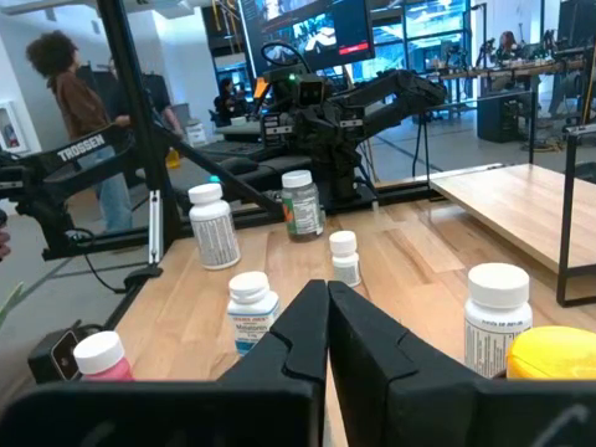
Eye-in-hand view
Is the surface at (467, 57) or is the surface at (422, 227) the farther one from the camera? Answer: the surface at (467, 57)
